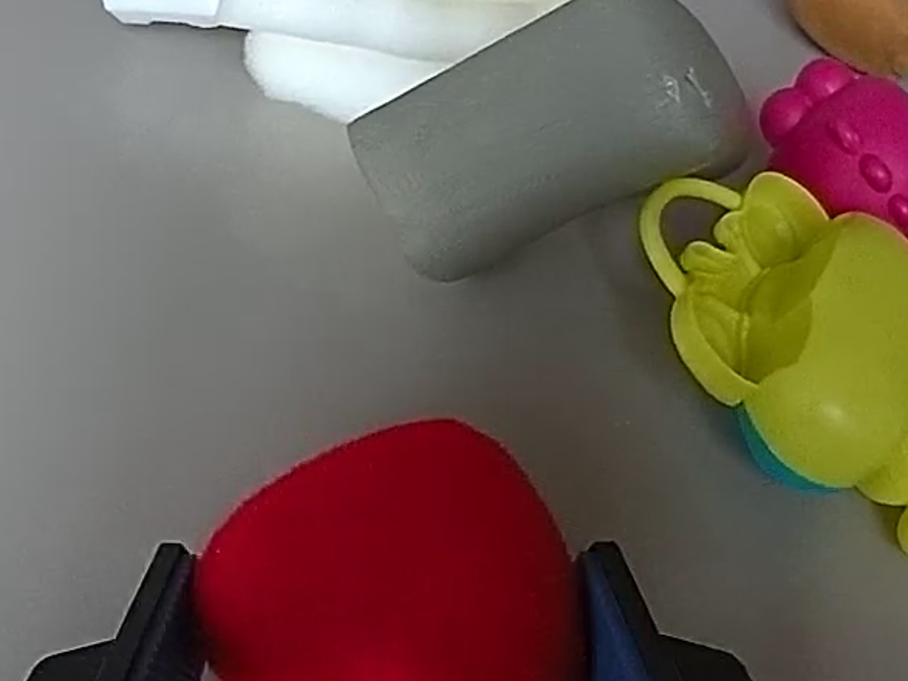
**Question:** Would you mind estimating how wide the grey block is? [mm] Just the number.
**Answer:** 30

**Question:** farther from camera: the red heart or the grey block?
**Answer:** grey block

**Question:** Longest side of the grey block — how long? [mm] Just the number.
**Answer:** 59

